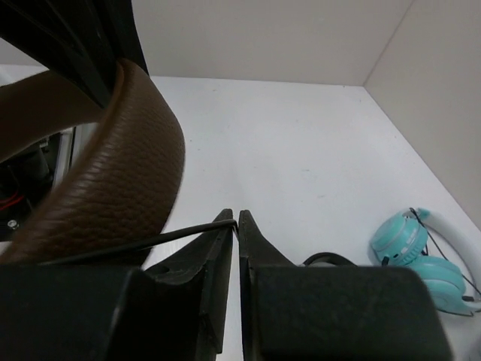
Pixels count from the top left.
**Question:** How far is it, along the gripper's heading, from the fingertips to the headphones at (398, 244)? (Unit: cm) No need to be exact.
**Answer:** approximately 12 centimetres

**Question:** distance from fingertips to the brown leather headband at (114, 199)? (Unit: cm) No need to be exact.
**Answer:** approximately 8 centimetres

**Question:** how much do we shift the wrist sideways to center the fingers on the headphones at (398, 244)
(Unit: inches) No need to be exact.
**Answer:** right: 9 inches

